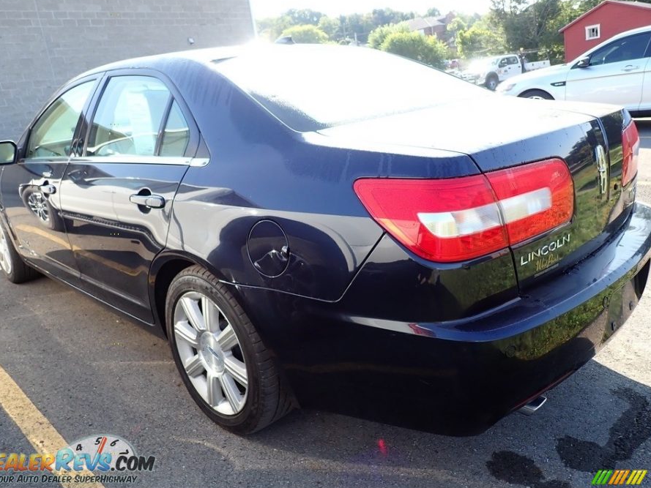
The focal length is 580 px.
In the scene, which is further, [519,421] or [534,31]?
[534,31]

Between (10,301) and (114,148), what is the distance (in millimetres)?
2128

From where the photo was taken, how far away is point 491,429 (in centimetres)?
241

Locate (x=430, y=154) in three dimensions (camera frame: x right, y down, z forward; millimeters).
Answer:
(320, -272, 1761)

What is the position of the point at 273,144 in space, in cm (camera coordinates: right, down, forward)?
(-19, -36, 210)

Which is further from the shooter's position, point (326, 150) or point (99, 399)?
point (99, 399)

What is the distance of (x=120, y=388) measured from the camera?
299 centimetres

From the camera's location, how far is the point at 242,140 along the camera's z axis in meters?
2.22

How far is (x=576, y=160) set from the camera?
6.54ft

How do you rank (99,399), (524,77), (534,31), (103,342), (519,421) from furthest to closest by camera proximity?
(534,31) > (524,77) > (103,342) > (99,399) > (519,421)

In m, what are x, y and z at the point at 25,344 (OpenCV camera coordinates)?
(-1.89, 0.63, 3.61)

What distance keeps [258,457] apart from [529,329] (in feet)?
4.05

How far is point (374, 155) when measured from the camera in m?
1.83

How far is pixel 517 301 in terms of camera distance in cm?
185

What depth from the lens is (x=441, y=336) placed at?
68.1 inches

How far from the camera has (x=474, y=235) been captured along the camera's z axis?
5.69ft

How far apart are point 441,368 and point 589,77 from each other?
910cm

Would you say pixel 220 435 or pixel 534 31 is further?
pixel 534 31

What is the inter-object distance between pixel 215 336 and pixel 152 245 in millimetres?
512

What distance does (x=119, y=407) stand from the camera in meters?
2.81

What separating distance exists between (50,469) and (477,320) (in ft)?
6.15

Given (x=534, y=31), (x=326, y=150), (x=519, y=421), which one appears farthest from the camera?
(x=534, y=31)

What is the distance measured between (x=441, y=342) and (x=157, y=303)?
1.51 metres
